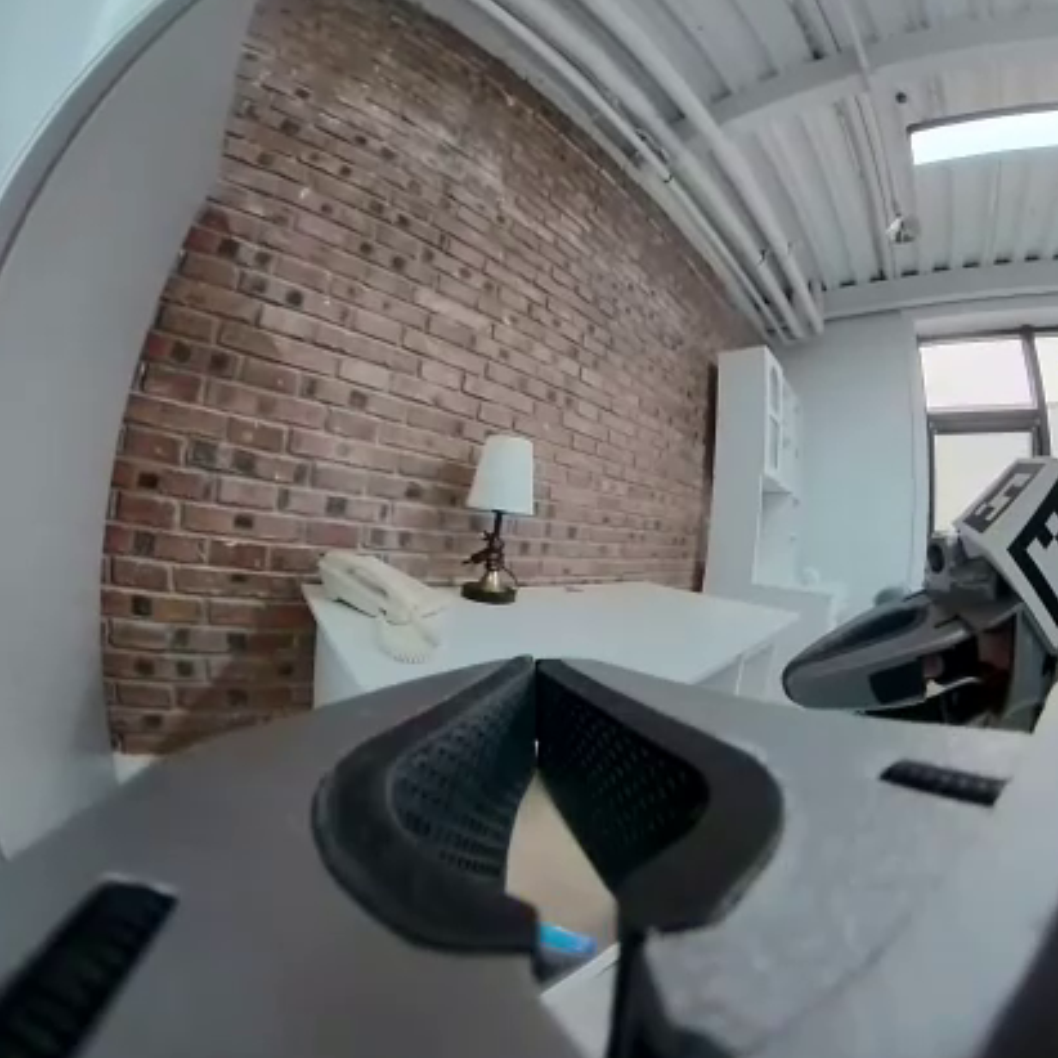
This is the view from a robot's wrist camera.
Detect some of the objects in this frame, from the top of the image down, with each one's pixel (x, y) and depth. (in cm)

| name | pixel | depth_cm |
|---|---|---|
| white table lamp | [503, 482] | 85.3 |
| white cabinet | [755, 503] | 161.5 |
| white telephone | [405, 611] | 58.5 |

